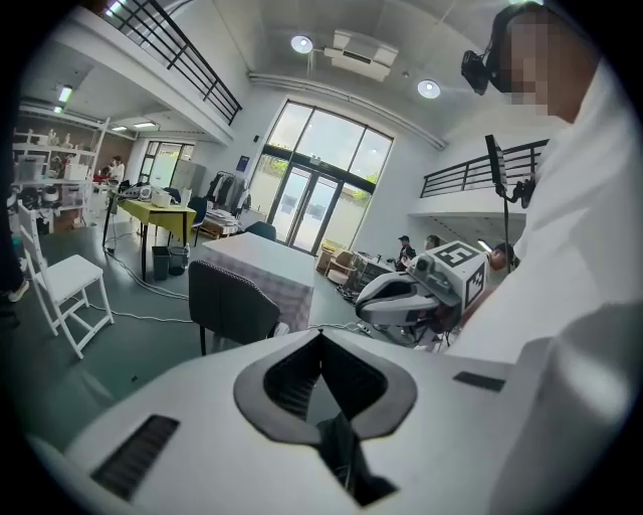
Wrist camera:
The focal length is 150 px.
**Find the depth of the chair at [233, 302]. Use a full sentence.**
The camera sees the chair at [233, 302] at a depth of 1.7 ft.

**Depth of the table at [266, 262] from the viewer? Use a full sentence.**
The estimated depth of the table at [266, 262] from the camera is 2.9 ft.

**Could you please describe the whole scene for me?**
This is a fisheye view of a bright, high-ceilinged indoor space with tall glass doors, upper railings, tables, chairs and cluttered shelves. A person in a white top with a device on their head stands close by on the right, next to a white handheld device with black-and-white square patterns. Part of a pale device with dark gripper jaws fills the bottom of the picture.

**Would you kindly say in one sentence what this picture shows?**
The picture shows a large, bright room with furniture and a person in white at the right, seen past dark gripper jaws through a wide-angle lens.

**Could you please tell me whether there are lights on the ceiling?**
Yes, there are round lights on the ceiling.

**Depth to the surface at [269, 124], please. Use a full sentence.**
In this image, the depth of the surface at [269, 124] is roughly 11.1 ft.

